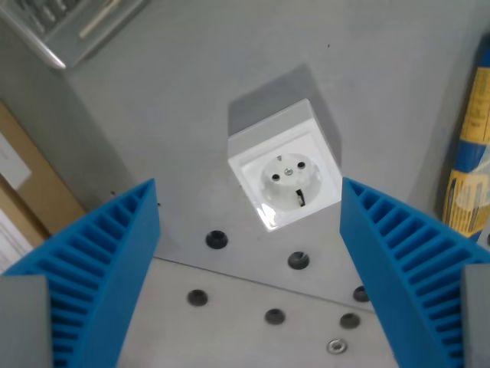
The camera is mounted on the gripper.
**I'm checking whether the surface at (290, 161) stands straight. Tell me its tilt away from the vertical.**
69 deg

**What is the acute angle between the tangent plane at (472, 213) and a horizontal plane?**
6 deg

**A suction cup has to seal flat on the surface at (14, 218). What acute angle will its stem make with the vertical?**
1 deg

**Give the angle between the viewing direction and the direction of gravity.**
24 deg

